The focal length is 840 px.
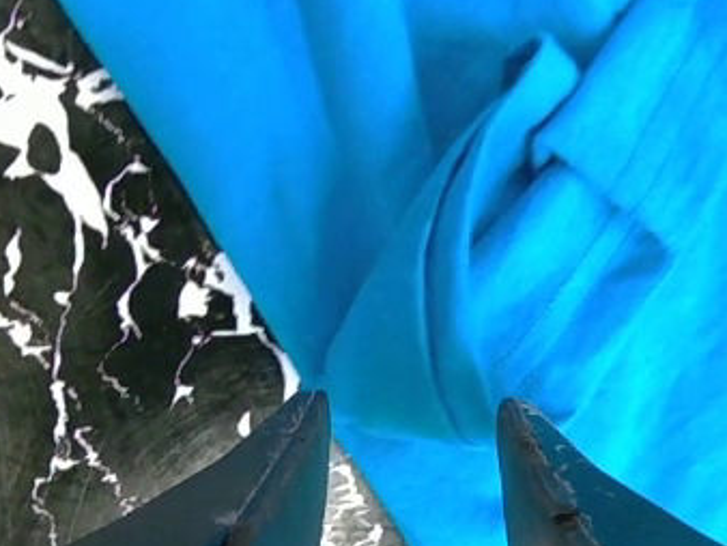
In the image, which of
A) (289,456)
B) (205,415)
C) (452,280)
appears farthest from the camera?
(205,415)

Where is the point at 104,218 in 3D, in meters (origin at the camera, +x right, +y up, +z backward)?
(-0.052, 0.011, -0.174)

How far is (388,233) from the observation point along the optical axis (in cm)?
17.6

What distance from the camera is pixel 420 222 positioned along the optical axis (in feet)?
0.53

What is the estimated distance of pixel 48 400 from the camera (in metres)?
0.17

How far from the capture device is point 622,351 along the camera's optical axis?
0.19 meters

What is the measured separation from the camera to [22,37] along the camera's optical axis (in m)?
0.17

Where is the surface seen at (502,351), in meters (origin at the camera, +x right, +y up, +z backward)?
(0.029, -0.016, -0.172)

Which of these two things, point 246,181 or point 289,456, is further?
point 246,181

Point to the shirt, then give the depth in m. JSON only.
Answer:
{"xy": [637, 151], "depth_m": 0.173}

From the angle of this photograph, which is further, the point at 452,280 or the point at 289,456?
the point at 452,280

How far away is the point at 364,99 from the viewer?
0.17m

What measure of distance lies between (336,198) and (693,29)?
0.09 m

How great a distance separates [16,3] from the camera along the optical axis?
0.16m

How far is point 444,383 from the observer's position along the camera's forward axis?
6.32 inches

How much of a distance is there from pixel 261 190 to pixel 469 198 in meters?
0.04

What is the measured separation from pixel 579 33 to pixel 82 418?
0.14 meters

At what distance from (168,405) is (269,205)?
4.8cm
